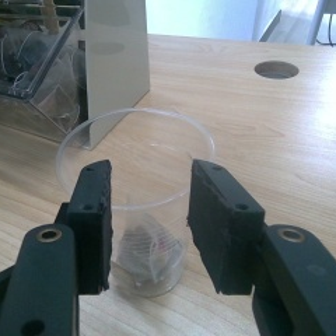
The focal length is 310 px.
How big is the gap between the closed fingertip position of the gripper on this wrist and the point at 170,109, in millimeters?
231

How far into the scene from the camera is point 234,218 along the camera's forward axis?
76 mm

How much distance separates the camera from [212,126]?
30.7 cm

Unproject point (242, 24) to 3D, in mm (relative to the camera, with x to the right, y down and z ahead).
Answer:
(394, -770, 1694)

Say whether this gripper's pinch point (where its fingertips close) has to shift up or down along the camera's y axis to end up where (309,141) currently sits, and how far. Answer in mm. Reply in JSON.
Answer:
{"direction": "up", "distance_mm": 29}

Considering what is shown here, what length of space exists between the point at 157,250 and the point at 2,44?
264 mm

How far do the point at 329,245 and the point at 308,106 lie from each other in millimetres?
167

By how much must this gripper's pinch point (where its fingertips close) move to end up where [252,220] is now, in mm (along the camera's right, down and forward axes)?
(27, 6, -36)

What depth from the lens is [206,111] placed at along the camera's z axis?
1.073 feet

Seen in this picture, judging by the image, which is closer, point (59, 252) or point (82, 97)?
point (59, 252)

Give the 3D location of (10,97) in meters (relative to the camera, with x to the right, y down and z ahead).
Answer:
(-0.116, -0.052, 0.210)

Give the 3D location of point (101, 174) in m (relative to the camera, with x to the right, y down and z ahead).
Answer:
(-0.021, 0.002, 0.094)

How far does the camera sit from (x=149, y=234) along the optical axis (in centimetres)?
11.7

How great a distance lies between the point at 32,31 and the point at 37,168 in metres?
0.13

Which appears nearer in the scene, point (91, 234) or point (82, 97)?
point (91, 234)

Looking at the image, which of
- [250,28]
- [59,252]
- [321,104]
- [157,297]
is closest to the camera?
[59,252]

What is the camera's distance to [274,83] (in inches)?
14.41

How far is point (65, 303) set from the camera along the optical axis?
0.05m

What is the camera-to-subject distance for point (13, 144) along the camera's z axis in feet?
0.96

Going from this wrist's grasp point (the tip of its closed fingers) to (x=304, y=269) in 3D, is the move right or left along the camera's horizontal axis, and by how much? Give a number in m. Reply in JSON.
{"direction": "right", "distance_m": 0.033}

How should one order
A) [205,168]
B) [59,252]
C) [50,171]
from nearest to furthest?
[59,252] < [205,168] < [50,171]

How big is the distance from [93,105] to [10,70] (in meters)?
0.10

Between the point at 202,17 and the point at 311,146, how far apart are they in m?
1.69

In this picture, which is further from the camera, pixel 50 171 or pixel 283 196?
pixel 50 171

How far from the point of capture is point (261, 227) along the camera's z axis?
0.08 meters

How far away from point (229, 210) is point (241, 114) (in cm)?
26.0

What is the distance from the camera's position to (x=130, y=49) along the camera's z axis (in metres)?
0.30
